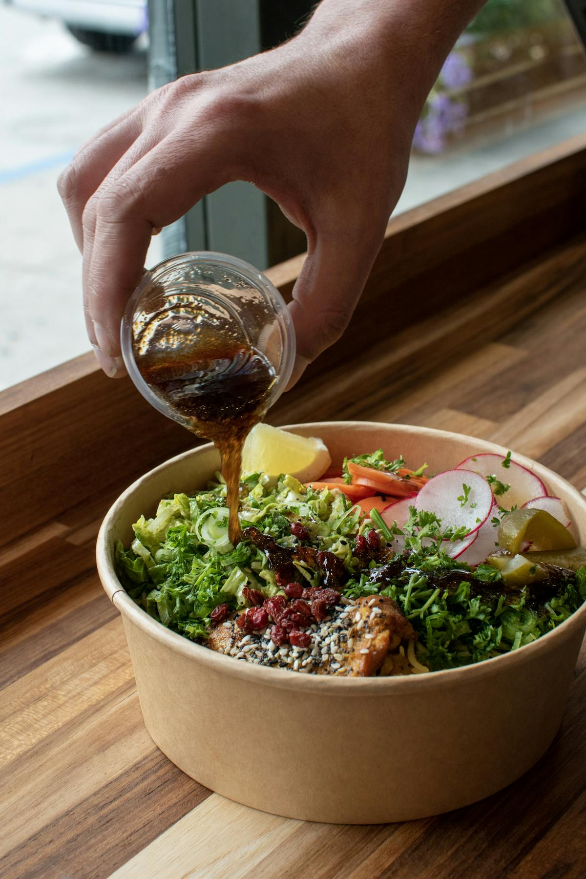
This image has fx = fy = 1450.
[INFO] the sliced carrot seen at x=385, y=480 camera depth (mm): 566
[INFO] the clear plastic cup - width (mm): 62
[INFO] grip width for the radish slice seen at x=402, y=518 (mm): 36
